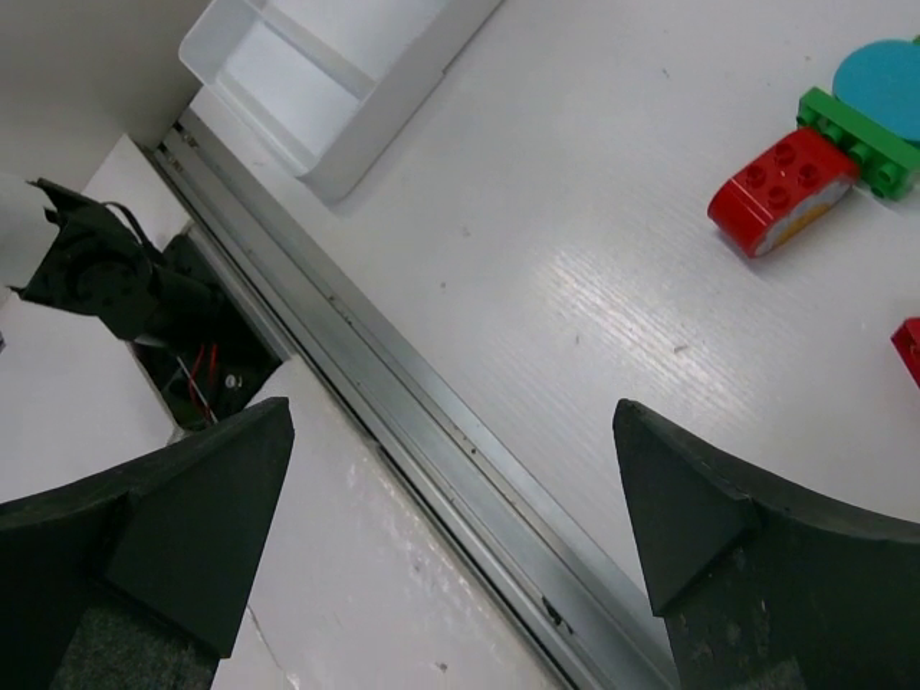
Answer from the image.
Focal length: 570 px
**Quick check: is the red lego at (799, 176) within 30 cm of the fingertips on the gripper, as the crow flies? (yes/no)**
Yes.

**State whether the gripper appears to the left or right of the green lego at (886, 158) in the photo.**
left

